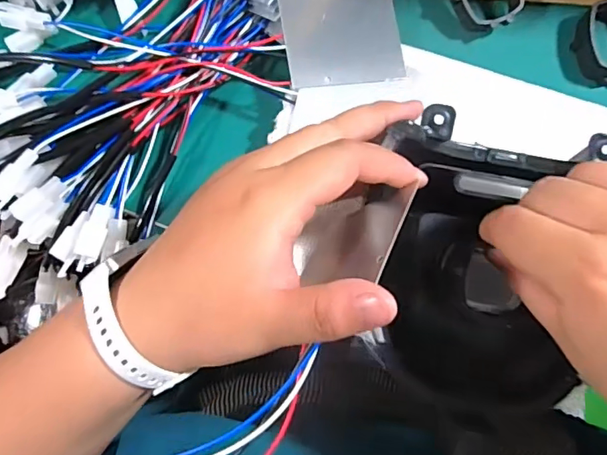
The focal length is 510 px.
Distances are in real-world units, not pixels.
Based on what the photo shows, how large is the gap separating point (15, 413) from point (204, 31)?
0.227 meters

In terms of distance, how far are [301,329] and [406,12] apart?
0.233m

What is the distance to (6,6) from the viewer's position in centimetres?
29.5

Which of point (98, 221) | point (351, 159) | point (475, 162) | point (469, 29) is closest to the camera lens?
point (351, 159)

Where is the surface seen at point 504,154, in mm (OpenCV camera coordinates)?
(100, -37, 257)

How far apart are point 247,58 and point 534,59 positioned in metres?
0.178

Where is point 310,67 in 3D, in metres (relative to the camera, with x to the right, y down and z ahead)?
(0.004, -0.091, 0.288)

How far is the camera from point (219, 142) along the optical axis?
305mm

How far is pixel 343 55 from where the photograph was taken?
29.4cm

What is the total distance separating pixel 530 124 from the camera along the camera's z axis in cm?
29.3

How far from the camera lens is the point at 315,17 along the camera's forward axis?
0.965ft

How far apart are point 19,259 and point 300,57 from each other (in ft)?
0.661

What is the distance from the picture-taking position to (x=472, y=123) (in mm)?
294

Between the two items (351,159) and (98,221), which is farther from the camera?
(98,221)

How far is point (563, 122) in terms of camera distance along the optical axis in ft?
0.955

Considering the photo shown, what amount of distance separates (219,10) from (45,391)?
22.6cm

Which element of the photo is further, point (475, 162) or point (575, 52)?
point (575, 52)

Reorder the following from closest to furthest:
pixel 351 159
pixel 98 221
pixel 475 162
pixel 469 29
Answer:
pixel 351 159, pixel 475 162, pixel 98 221, pixel 469 29

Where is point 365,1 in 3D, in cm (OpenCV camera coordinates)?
(3.7, -13.5, 30.3)

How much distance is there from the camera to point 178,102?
297mm

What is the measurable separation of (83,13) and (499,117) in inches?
10.29

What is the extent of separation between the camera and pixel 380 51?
0.298 metres

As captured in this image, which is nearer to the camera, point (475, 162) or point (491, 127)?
point (475, 162)
